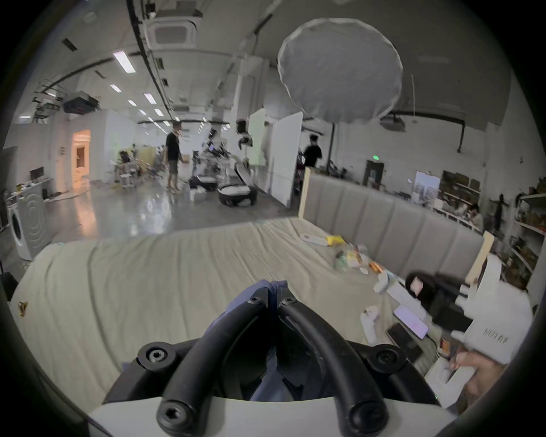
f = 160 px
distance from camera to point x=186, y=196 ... 322 cm
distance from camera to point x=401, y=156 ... 506 cm
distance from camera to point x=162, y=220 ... 204 cm
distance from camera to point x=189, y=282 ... 49 cm
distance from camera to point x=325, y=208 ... 100 cm
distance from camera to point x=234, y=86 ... 510 cm
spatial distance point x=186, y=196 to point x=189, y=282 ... 326 cm
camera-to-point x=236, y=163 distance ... 266 cm
